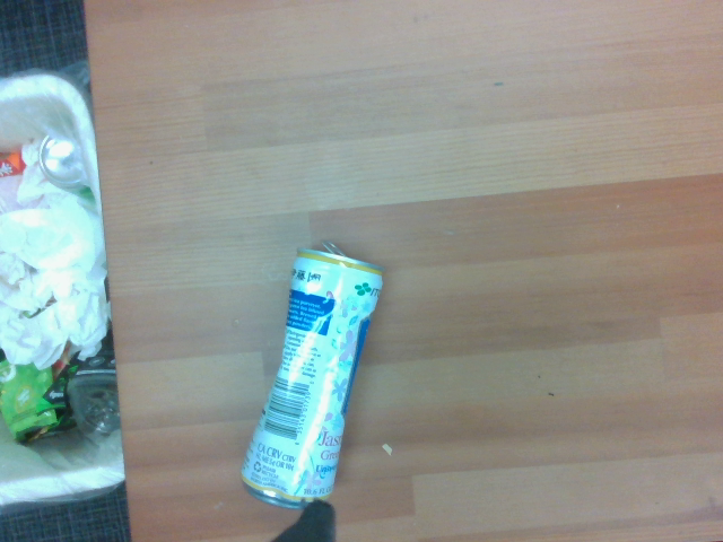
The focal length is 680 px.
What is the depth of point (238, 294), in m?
0.424
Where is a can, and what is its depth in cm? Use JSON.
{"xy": [314, 385], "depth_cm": 38.1}
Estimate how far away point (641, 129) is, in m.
0.427
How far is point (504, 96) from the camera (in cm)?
42.9
